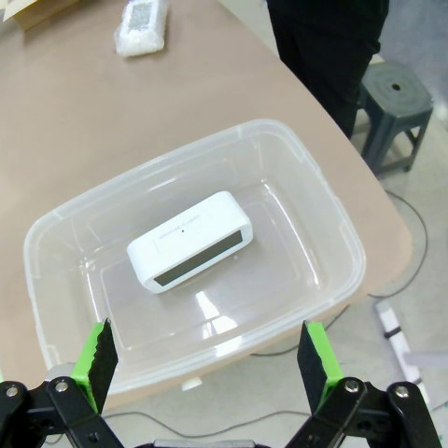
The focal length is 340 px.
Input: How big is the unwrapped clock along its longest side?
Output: The span of the unwrapped clock along its longest direction is 0.132 m.
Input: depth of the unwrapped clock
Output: The camera is separated from the unwrapped clock by 0.351 m.
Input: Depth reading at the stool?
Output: From the lens, the stool is about 0.972 m away.
